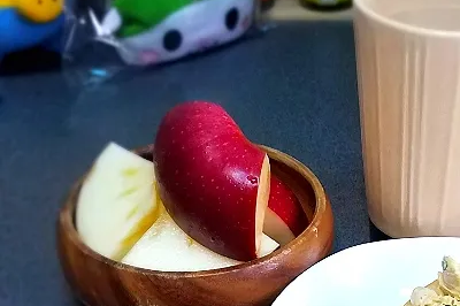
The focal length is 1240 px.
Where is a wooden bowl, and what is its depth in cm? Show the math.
Pixel: (197, 289)
Opposite edges: (77, 296), (330, 239)
Apparent size = sqrt((330 - 77)**2 + (296 - 239)**2) = 259 px
True size ~ 11.2 cm
Distance = focal length * true size / apparent size = 1240 * 11.2 / 259 = 53.6 cm
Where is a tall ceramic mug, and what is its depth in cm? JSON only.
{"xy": [457, 90], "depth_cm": 54.6}
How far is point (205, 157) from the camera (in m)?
0.545
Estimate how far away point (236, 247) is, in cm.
54.2
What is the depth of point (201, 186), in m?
0.540
